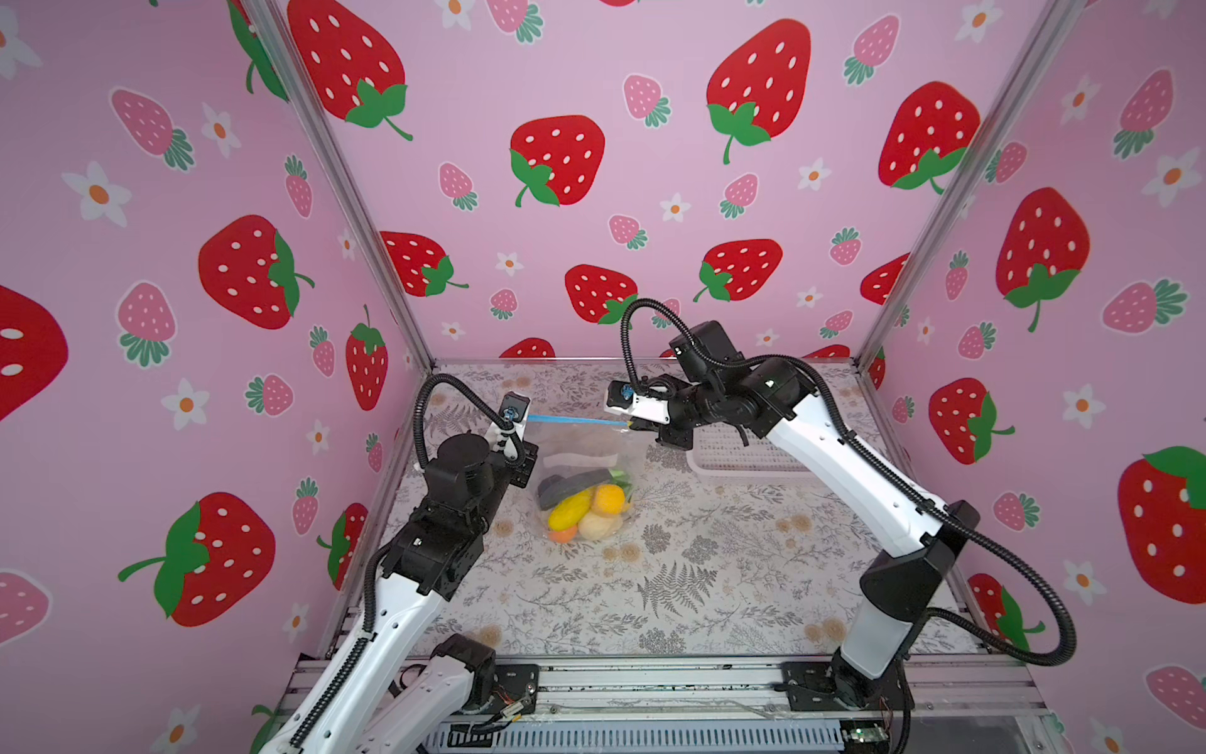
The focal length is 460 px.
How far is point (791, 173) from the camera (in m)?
0.906
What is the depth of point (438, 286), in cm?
109.0
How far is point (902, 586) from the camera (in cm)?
46.6
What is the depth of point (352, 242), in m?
0.942
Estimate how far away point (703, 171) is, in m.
0.902
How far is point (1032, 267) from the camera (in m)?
0.761
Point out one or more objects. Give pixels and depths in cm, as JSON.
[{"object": "aluminium frame rail", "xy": [584, 708], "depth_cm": 74.3}]
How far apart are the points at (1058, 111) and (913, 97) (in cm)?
20.7
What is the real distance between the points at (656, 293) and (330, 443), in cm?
76.7
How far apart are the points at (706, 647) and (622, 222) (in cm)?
84.7
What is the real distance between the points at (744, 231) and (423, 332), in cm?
83.1
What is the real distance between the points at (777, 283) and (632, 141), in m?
0.471
